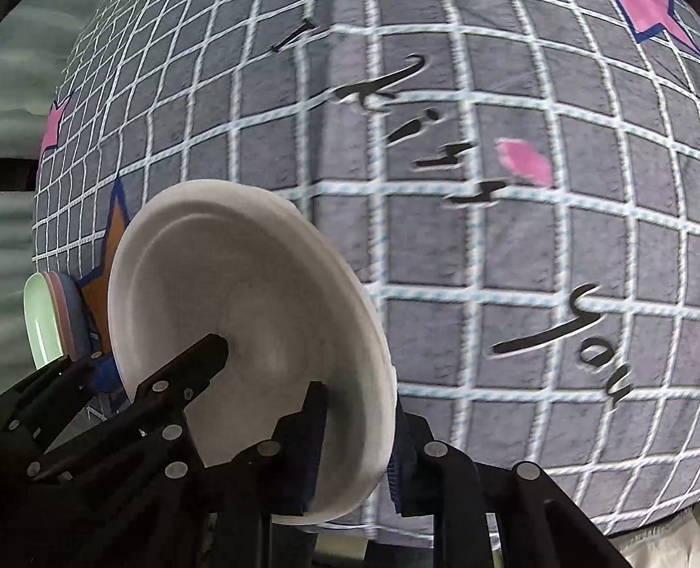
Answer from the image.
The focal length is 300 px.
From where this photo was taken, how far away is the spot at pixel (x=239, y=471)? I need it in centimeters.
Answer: 6.2 cm
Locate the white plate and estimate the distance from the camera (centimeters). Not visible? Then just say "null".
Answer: (x=229, y=272), 13.7 cm
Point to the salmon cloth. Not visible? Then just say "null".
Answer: null
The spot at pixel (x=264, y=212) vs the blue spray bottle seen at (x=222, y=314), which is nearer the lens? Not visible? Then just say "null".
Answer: null
